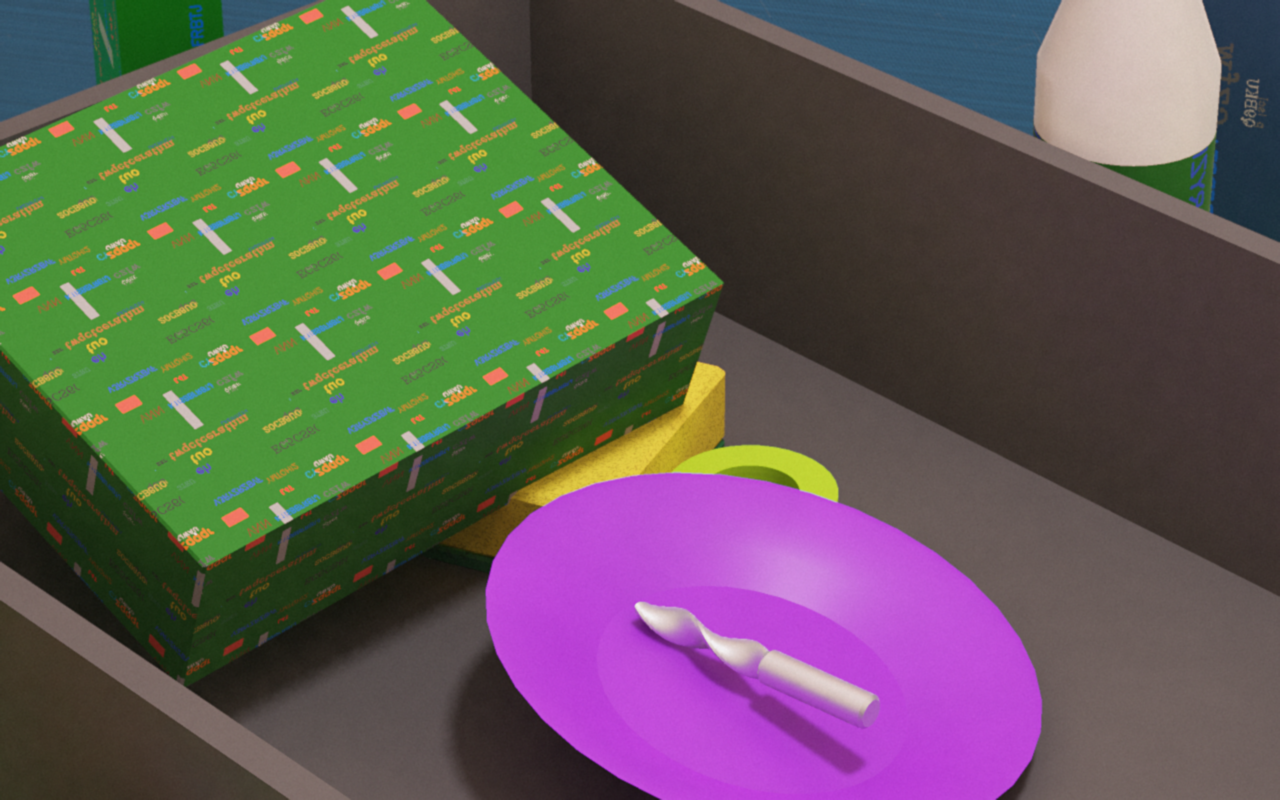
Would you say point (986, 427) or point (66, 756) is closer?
point (66, 756)

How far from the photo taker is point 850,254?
1.29 m

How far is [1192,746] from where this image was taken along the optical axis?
1.13m

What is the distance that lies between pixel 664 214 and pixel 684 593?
23.6 centimetres

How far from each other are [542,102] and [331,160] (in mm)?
209

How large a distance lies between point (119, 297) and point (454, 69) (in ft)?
0.51

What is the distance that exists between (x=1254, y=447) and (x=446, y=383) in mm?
257

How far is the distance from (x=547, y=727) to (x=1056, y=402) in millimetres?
219

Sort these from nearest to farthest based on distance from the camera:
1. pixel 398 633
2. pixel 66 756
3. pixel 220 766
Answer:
1. pixel 220 766
2. pixel 66 756
3. pixel 398 633

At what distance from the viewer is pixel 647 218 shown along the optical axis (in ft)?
3.96

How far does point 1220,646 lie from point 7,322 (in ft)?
1.28

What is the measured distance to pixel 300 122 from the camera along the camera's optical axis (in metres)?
1.20

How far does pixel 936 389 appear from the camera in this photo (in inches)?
50.66

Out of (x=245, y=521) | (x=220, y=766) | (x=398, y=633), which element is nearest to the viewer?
(x=220, y=766)

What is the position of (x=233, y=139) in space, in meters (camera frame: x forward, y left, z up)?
(1.192, 0.129, 0.083)

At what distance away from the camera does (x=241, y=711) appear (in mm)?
1150

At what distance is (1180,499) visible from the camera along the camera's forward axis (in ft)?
4.00

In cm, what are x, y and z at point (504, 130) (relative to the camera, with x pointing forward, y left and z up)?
(122.0, 4.4, 8.8)

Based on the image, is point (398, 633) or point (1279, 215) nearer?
point (398, 633)

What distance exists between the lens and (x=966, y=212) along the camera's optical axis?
124.3 centimetres

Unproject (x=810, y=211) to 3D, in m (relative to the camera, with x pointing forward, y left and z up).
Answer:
(1.301, -0.059, 0.065)

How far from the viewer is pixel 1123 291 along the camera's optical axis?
1202 millimetres

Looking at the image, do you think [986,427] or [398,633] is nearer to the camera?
[398,633]
